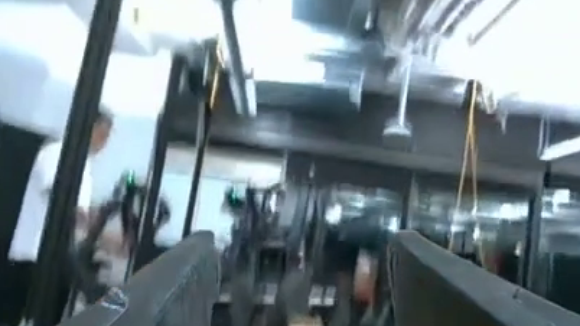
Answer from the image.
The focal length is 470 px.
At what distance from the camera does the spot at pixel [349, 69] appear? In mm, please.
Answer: 4078 millimetres
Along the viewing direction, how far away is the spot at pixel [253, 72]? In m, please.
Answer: 4.137 metres
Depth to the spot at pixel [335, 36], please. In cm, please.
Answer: 366.0 centimetres
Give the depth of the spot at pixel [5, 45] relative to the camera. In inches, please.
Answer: 137.6 inches
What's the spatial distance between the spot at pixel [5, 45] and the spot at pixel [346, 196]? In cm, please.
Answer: 312.7 centimetres
